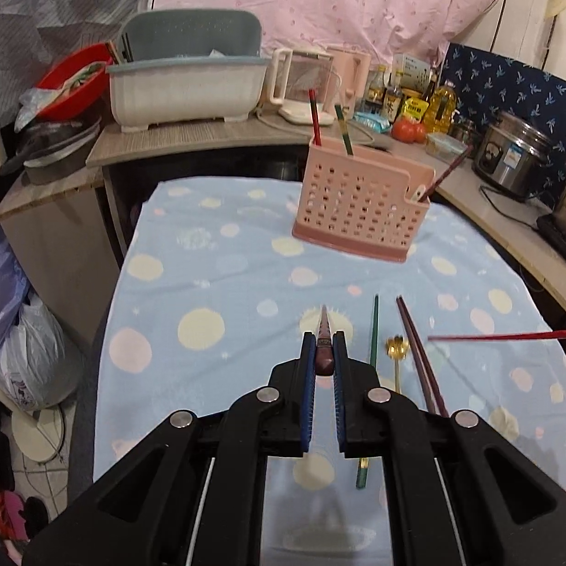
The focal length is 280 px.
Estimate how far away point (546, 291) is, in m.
0.475
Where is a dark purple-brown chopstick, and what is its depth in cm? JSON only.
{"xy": [460, 159], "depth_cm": 37.7}
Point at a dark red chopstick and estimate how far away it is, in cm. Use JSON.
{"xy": [429, 386], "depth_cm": 28.2}
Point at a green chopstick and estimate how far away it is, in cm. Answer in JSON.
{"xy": [362, 469], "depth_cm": 20.0}
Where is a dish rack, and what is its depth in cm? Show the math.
Location: (355, 207)
Edges: (303, 185), (424, 217)
Size in the image = √((424 − 303)² + (217 − 185)²) = 125 px
Real size ≈ 18.1 cm
Distance = focal length × real size / size in the image = 280 × 18.1 / 125 = 40.5 cm
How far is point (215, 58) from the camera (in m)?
0.468
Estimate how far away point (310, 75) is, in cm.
81.2
